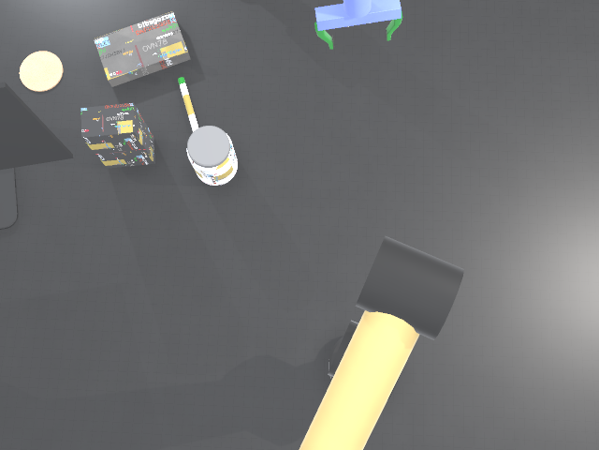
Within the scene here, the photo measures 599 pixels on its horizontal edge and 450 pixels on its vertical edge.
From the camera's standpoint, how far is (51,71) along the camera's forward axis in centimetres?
158.5

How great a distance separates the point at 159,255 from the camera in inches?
58.67

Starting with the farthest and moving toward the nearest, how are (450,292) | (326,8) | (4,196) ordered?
(4,196), (326,8), (450,292)

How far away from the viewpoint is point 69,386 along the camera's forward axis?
143.3cm

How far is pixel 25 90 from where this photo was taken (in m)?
1.580

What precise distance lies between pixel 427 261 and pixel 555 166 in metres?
0.697

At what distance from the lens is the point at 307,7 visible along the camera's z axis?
1.612 m

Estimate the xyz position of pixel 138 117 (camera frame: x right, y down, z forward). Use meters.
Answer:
(-0.299, -0.198, 1.406)

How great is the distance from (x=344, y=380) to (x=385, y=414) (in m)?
0.476

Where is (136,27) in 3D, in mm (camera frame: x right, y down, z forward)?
(-337, -407, 1570)

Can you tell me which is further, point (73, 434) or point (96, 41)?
point (96, 41)

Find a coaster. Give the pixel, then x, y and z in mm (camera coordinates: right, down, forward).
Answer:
[41,71], at (-538, -319, 1585)

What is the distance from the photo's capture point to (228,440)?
4.606 feet

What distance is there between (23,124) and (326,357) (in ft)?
2.228

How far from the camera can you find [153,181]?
5.010 feet

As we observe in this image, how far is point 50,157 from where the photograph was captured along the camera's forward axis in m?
1.399

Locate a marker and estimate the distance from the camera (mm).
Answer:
[188,103], 1551 mm

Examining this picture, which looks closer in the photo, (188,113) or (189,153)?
(189,153)

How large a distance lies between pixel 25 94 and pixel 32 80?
0.106ft
